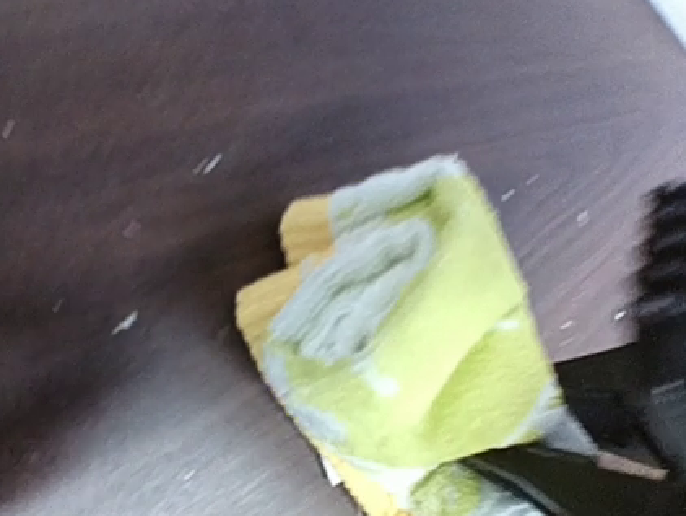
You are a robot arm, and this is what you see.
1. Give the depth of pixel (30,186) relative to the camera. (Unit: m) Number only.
0.115
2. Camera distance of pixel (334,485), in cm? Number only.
16.6
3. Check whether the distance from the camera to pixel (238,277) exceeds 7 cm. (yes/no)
Yes.
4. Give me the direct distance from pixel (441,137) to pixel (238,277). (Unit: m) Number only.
0.097
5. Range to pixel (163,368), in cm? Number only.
13.4
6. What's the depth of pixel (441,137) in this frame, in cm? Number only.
19.9
